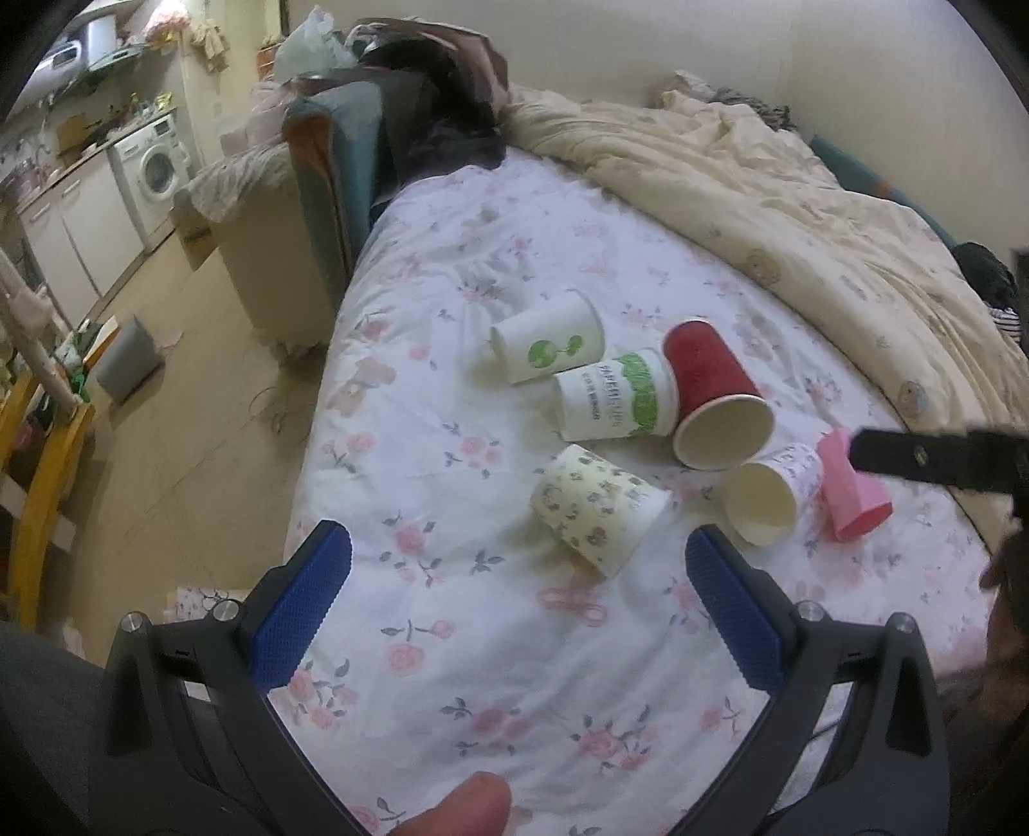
Question: Keeping the red cup near 714,396 visible while masking the green logo, from which side of the image should a card slide in: left or right?
A. right
B. left
Answer: B.

Question: Suppose a straight sweep across the picture passes the pink plastic cup near 853,492 and then the green logo. Does it end on the left or right side?
A. left
B. right
Answer: A.

